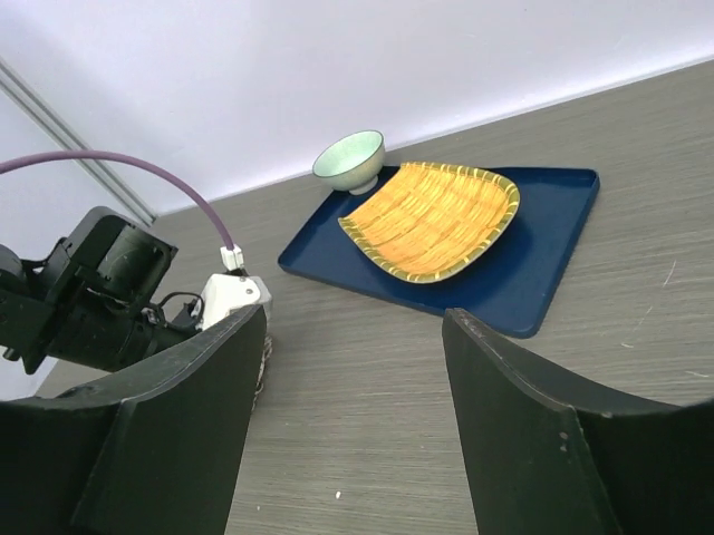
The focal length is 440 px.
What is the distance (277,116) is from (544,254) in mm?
502

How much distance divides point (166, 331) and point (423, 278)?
243mm

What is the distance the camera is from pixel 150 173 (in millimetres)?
892

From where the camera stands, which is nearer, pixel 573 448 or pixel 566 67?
pixel 573 448

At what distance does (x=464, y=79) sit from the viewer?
2.050 feet

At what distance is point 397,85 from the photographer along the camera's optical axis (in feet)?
2.133

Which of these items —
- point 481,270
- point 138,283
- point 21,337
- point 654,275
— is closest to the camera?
point 21,337

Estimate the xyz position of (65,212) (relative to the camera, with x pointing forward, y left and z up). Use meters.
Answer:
(0.830, 0.563, 0.105)

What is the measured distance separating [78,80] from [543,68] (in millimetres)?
766

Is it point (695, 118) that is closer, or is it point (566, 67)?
point (695, 118)

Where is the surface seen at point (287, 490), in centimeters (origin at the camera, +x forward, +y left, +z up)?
(38.7, 6.4, -20.0)

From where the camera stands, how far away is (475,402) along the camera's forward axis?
108 millimetres

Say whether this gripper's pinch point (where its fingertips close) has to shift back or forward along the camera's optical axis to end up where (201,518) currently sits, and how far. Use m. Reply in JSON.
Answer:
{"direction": "back", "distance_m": 0.053}

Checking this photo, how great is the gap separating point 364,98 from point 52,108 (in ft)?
1.974

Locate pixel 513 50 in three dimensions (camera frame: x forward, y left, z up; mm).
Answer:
(583, -209, 291)

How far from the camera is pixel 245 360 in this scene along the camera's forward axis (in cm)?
13.0

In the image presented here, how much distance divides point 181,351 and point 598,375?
0.337 metres

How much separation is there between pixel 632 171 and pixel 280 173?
56.7 centimetres

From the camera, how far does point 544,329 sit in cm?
38.4

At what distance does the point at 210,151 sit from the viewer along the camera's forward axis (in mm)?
817

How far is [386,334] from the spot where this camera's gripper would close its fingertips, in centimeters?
31.3

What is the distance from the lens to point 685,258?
37.1 cm

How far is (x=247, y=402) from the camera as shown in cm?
13.2

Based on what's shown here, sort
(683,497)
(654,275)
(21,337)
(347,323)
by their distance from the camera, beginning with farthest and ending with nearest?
1. (347,323)
2. (654,275)
3. (21,337)
4. (683,497)

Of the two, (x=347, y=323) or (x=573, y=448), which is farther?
(x=347, y=323)

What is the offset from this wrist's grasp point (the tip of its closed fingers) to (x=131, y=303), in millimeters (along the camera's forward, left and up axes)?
(200, 180, -12)

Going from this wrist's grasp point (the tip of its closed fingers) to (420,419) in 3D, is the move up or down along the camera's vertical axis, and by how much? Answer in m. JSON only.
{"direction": "down", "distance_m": 0.115}
